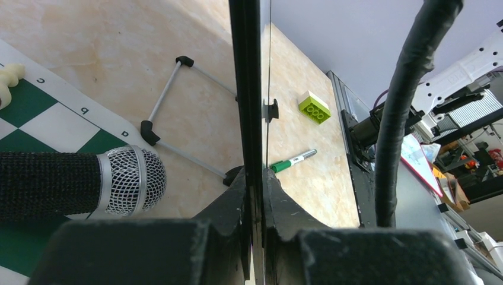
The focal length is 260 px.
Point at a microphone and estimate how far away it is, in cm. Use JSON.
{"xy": [54, 184], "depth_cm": 14.2}
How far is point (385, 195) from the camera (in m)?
0.10
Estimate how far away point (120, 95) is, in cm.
25.3
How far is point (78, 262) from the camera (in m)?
0.03
